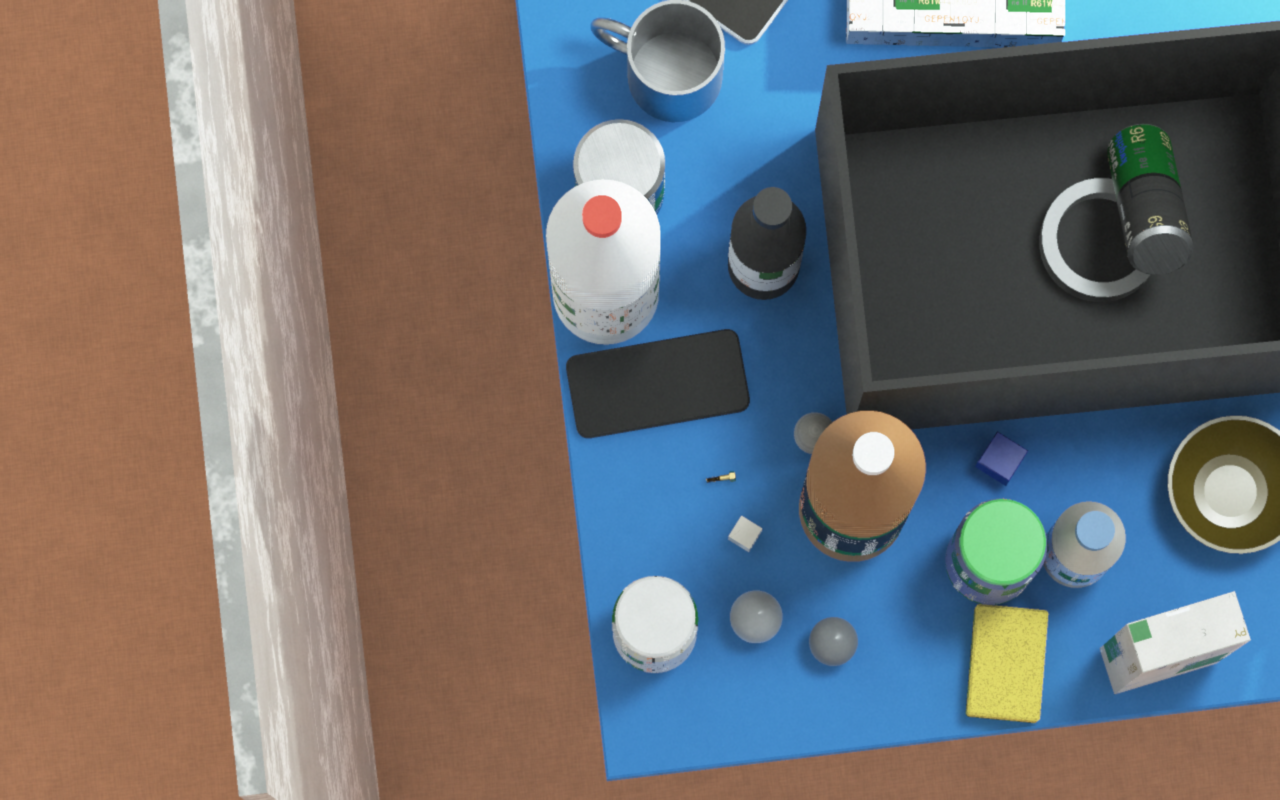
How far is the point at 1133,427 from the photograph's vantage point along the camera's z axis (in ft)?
10.78

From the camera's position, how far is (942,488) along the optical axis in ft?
10.76

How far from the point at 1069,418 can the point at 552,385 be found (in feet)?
3.44

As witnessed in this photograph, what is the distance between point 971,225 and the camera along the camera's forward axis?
3311mm

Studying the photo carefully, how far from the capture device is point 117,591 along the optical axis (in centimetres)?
420.2

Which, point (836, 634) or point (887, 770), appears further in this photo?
point (887, 770)

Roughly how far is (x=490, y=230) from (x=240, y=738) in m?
1.50

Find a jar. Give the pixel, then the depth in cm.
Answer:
(996,551), 313.7 cm

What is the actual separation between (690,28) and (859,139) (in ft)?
0.55

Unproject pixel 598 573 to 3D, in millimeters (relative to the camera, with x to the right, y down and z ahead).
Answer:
(-34, 142, 3268)

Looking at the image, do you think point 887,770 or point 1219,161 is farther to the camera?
point 887,770

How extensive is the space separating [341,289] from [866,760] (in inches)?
29.47

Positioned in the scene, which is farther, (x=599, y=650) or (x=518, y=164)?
(x=518, y=164)

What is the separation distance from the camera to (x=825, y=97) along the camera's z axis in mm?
3163

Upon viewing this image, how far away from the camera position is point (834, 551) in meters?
3.23

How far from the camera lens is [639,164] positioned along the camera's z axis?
321.1 centimetres

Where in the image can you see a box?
[1174, 642]

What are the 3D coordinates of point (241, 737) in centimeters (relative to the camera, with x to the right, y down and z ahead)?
(-28.3, 23.9, 282.9)

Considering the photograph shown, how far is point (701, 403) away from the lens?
328.2 centimetres
